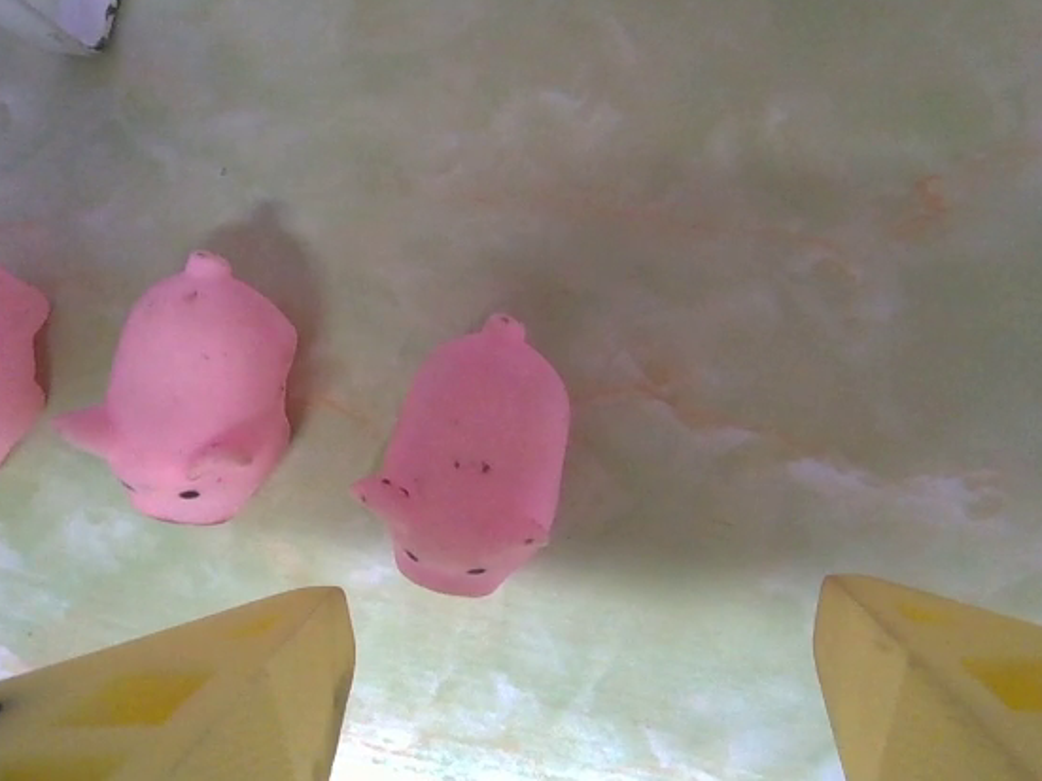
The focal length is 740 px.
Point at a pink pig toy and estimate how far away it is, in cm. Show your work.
Pixel: (190, 426)
Endpoints: (122, 479), (277, 308)
Apparent span = sqrt((277 - 122)^2 + (479 - 308)^2) = 231 px
True span ≈ 3.9 cm
Depth = focal length * true span / apparent span = 740 * 3.9 / 231 = 12.5 cm
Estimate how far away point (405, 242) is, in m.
0.152
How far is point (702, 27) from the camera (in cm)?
15.4
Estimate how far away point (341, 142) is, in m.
0.155
